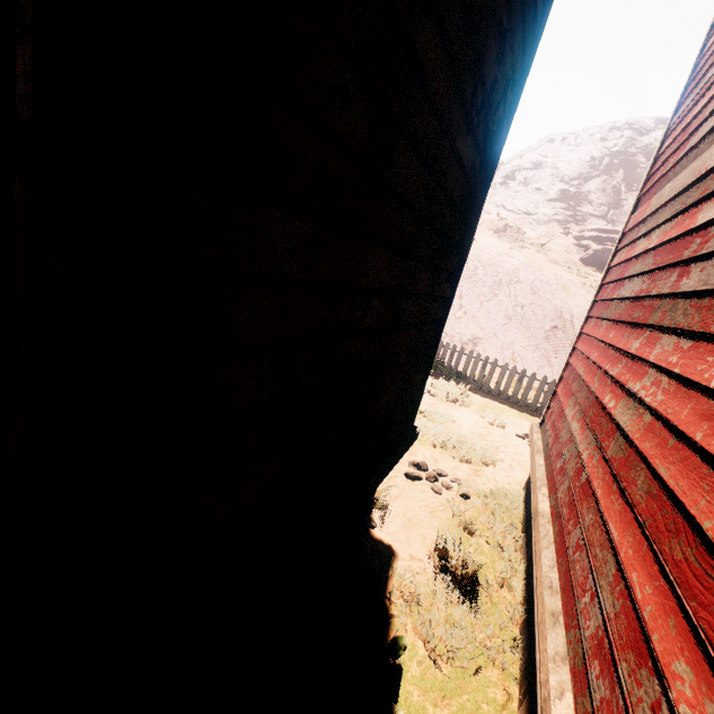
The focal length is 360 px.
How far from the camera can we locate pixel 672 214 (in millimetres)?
2811

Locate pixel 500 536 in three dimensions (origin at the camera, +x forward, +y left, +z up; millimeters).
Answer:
(4247, -1716, -2124)

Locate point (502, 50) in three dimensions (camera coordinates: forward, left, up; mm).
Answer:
(2311, -941, 1955)

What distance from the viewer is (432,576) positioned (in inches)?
133

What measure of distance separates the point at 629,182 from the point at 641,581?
40.6m

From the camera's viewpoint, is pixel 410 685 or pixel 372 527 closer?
pixel 410 685

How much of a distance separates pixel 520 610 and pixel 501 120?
411 cm

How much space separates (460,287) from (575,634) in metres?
13.9

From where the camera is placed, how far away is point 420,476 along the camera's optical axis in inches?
196

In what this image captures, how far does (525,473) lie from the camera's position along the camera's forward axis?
6056mm

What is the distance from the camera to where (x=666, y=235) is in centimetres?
280

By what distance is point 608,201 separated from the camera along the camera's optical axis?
29.6m

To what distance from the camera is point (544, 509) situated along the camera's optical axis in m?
3.07

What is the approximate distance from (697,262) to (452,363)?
977 centimetres

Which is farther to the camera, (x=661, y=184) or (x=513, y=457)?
(x=513, y=457)

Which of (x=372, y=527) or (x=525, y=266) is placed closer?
(x=372, y=527)

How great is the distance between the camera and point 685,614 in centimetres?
116

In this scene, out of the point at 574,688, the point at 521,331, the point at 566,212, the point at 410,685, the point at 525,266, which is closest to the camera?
the point at 574,688

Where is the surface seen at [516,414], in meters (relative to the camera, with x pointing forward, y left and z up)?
(9.09, -4.06, -1.46)

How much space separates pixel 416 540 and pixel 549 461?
5.39ft

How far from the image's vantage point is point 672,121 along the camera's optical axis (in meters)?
4.13

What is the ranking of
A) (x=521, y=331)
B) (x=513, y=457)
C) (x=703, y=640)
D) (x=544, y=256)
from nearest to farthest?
1. (x=703, y=640)
2. (x=513, y=457)
3. (x=521, y=331)
4. (x=544, y=256)

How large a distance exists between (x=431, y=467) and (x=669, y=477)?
13.5 feet
